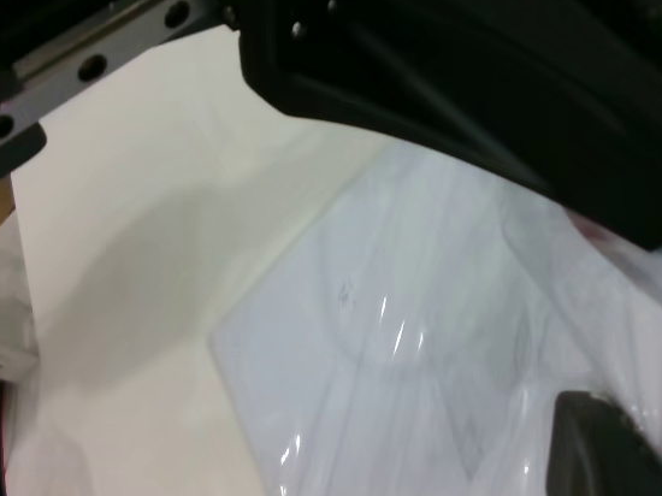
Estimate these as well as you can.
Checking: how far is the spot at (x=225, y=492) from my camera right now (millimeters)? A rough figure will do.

352mm from the camera.

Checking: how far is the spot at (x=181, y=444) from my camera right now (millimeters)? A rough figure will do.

384mm from the camera.

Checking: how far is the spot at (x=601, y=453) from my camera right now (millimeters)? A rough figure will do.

101mm from the camera.

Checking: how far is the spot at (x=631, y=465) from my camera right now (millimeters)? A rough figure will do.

97mm from the camera.

